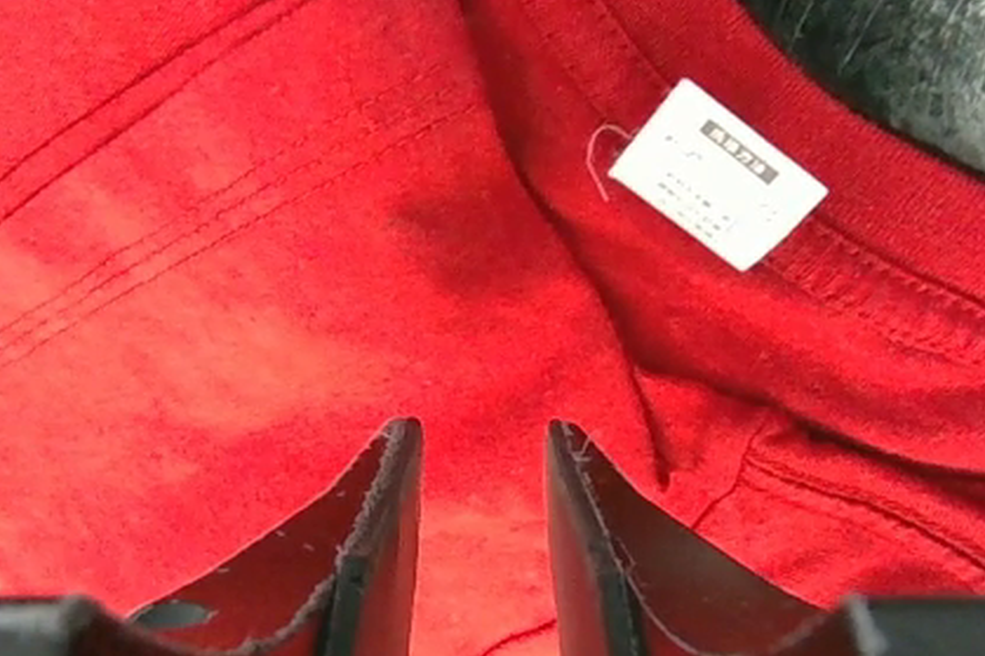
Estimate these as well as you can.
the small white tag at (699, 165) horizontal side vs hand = right
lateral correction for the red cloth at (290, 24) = left
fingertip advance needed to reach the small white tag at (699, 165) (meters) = 0.021
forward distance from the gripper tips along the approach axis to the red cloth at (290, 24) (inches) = 1.6
